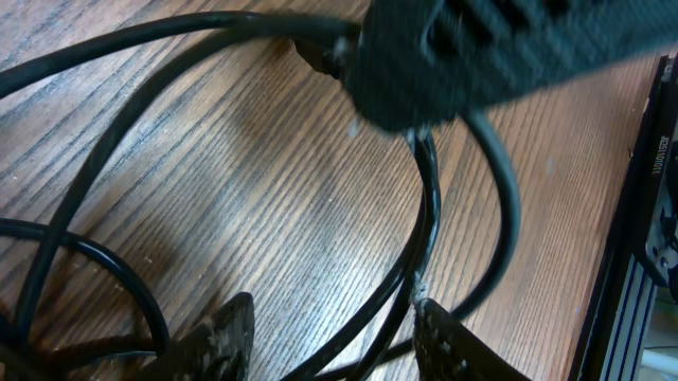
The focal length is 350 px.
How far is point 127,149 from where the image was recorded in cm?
12.4

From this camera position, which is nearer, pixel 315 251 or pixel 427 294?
pixel 315 251

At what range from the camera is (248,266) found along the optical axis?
14.5cm

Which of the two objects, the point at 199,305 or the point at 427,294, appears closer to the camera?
the point at 199,305

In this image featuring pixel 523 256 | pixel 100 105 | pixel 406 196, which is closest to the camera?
pixel 100 105

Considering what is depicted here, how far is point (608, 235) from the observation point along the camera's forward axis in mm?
308

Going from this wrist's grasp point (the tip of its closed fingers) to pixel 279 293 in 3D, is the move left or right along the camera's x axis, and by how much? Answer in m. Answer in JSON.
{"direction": "left", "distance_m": 0.026}

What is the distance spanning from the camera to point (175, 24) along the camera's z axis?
132mm

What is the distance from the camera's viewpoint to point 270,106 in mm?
152

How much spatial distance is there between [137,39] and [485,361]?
148 mm

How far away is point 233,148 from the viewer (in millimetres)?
143

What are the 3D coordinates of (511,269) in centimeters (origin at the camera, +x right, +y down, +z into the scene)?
(11.8, 5.4, 23.6)

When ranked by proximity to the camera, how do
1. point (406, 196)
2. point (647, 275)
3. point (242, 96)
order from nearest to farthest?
point (242, 96)
point (406, 196)
point (647, 275)

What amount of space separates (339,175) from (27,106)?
0.389ft

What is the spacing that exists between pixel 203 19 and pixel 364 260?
130 millimetres

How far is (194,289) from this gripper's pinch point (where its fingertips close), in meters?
0.068

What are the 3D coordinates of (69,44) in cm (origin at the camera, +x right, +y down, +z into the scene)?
(-9.2, -5.0, 11.6)

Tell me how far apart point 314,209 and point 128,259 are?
7.6 centimetres

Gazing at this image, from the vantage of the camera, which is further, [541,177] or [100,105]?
[541,177]

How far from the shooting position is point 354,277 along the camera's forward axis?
171mm

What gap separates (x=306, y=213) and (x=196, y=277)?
2.10 inches

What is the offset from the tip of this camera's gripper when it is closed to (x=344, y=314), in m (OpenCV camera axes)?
(0.003, 0.027, 0.073)

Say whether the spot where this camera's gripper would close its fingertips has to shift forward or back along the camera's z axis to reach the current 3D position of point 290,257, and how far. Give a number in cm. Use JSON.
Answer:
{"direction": "forward", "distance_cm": 5.9}

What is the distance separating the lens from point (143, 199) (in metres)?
0.126

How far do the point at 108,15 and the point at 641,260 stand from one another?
0.395 metres

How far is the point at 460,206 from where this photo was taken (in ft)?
0.693

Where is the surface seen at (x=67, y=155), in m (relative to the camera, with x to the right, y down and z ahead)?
(-0.092, -0.012, 0.115)
